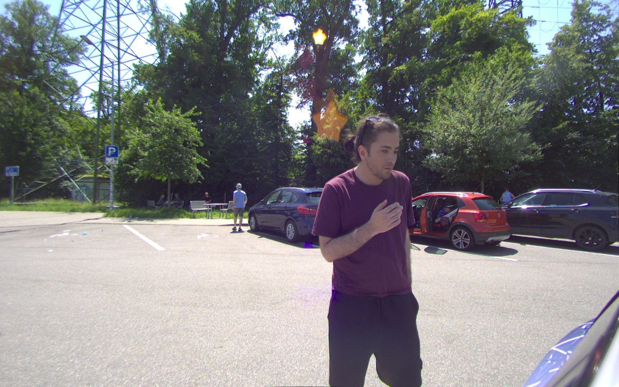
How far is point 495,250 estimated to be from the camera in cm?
808

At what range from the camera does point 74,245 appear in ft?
27.6

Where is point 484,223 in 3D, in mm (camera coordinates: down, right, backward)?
(796, 4448, -7952)

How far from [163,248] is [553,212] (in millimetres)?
10594

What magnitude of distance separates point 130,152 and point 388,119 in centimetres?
3290

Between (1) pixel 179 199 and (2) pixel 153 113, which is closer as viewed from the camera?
(2) pixel 153 113

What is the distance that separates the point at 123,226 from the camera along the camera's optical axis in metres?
12.7

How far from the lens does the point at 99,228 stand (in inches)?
481

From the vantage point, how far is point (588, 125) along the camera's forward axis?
2004 cm

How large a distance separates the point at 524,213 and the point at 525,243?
3.03ft

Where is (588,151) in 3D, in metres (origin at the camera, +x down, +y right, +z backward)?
(-2.28, 17.58, -19.83)

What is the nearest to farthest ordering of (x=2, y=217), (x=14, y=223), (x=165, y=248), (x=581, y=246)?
(x=165, y=248), (x=581, y=246), (x=14, y=223), (x=2, y=217)

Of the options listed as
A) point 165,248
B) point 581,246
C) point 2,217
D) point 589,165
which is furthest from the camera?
point 589,165

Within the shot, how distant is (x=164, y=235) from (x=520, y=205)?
11.1 metres

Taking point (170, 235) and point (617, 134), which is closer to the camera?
point (170, 235)

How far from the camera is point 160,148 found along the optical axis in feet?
59.0

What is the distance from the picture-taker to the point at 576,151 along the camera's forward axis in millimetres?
19106

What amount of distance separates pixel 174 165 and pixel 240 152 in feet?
31.5

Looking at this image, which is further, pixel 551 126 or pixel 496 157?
pixel 551 126

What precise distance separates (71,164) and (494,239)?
49.7 m

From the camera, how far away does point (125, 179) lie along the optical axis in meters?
29.7

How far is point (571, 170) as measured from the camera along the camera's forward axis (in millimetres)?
19290

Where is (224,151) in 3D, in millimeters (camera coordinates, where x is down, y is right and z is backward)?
(-2984, -6611, -26125)
